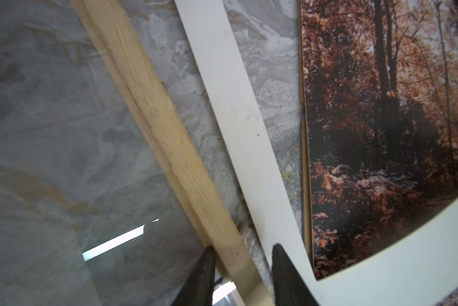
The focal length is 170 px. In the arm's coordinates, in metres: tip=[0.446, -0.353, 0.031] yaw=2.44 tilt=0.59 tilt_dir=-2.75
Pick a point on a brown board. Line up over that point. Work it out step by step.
Brown board: at (400, 140)
Going straight down, the gripper lands at: (240, 254)
Error right in the picture ≈ 0.147 m
Error up in the picture ≈ 0.064 m
Picture right, in the arm's axes = (cos(yaw), sin(yaw)) = (cos(2.44), sin(2.44)) = (-0.764, 0.645)
Picture up, in the arm's axes = (-sin(yaw), cos(yaw)) = (-0.645, -0.764)
Move = error right · picture right + error up · picture up = 0.147 · (-0.764, 0.645) + 0.064 · (-0.645, -0.764) = (-0.154, 0.046) m
New position = tip + move = (0.446, -0.353) + (-0.154, 0.046) = (0.292, -0.307) m
Length of the move = √((-0.154)² + 0.046²) = 0.161 m
Already lined up (within 0.02 m)? 0.161 ≥ 0.02, so no
